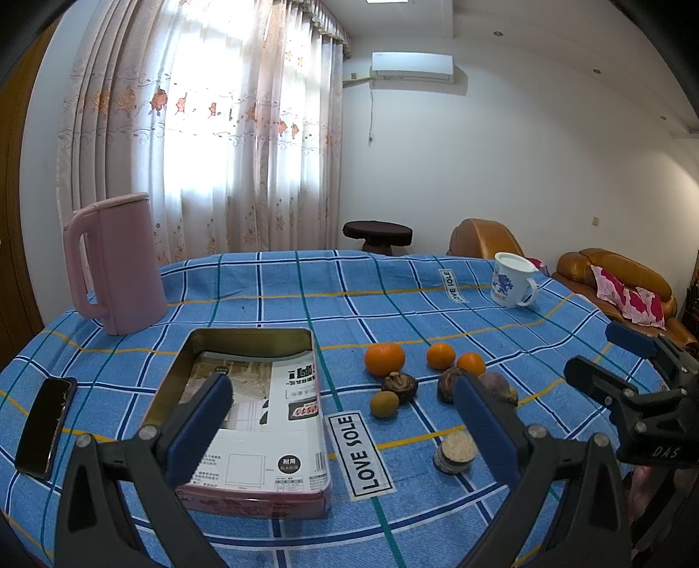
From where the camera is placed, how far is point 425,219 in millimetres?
2433

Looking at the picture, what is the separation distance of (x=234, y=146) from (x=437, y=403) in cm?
148.3

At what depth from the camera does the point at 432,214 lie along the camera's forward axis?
7.844ft

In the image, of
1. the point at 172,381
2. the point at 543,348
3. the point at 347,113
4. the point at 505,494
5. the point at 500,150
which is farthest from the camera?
the point at 347,113

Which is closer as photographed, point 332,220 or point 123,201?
point 123,201

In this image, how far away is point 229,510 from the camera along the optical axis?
129mm

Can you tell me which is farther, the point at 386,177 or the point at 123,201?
the point at 386,177

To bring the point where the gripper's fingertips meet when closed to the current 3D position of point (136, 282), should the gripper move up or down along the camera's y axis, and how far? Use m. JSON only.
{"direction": "up", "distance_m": 0.061}

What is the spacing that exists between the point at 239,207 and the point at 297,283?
42.99 inches

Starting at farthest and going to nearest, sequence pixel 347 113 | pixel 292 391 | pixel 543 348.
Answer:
pixel 347 113 → pixel 543 348 → pixel 292 391

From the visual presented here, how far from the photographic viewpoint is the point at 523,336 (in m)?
0.382

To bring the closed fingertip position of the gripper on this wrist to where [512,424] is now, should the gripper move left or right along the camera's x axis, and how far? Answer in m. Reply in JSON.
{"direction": "right", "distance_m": 0.055}

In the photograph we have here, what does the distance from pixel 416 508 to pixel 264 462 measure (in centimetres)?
12.9

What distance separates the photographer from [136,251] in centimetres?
31.5

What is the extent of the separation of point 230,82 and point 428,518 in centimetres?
165.1

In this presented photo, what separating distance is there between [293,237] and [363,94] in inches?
66.60

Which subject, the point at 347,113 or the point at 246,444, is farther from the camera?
the point at 347,113

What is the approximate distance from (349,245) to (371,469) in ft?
8.241

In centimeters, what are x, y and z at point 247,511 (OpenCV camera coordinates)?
(-6.5, 14.6, 13.2)

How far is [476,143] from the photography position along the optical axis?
1973 mm

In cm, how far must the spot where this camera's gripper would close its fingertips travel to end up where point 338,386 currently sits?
16.3

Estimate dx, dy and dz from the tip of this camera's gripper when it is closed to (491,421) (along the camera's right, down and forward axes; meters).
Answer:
(0.050, 0.006, -0.059)

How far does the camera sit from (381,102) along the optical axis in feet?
6.876

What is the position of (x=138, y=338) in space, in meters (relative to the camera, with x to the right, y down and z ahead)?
(-0.307, 0.060, 0.316)

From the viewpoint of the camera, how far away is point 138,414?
19.8cm

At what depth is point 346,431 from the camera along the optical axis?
22.4 cm

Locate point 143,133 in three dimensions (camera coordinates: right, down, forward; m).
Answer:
(-0.776, -0.646, 0.670)
